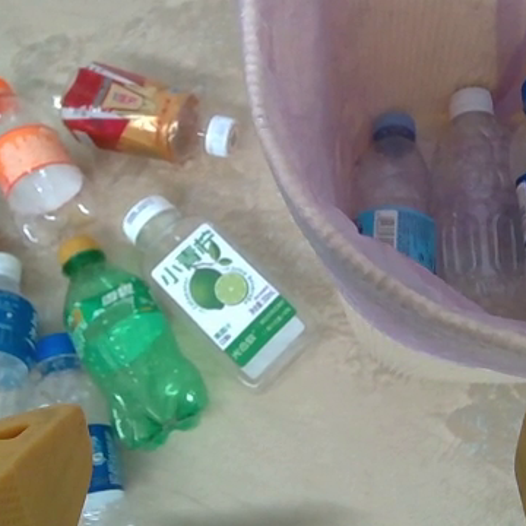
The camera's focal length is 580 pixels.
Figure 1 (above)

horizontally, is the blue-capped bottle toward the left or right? Right.
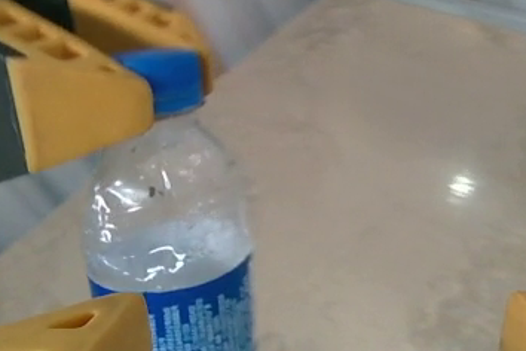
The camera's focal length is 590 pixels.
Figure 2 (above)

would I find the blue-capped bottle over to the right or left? Left.
